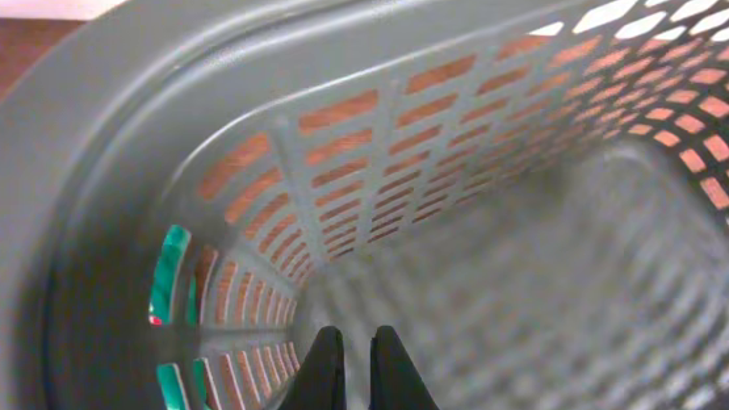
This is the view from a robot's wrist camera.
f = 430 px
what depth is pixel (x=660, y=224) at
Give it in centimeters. 35.5 cm
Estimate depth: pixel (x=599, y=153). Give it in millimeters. 366 mm
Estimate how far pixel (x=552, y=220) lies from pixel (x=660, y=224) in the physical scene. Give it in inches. 3.8 in
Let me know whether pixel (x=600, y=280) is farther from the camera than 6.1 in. yes
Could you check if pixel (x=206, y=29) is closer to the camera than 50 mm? no
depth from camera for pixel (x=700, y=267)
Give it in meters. 0.347 m
